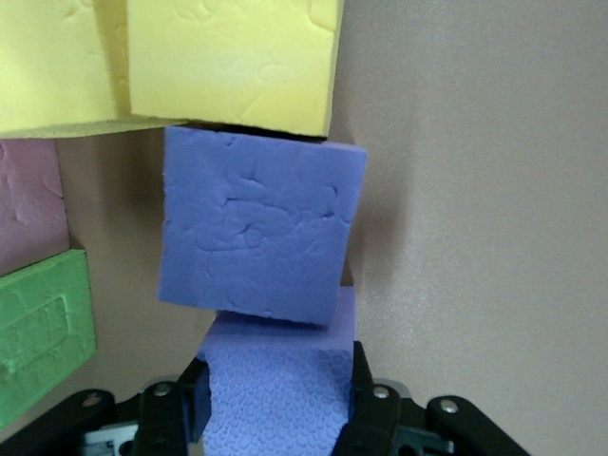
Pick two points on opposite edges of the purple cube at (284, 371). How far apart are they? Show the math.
Actual span: about 5.1 cm
Endpoints: (209, 371), (351, 371)
Span in pixels = 351 - 209 = 142 px
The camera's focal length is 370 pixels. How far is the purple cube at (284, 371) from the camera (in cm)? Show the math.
Depth = focal length * actual span / span in pixels = 370 * 5.1 / 142 = 13.3 cm
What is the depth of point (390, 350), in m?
0.187
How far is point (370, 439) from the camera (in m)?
0.087
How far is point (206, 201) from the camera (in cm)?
11.3
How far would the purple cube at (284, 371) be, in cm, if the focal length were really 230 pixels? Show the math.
Depth = focal length * actual span / span in pixels = 230 * 5.1 / 142 = 8.3 cm
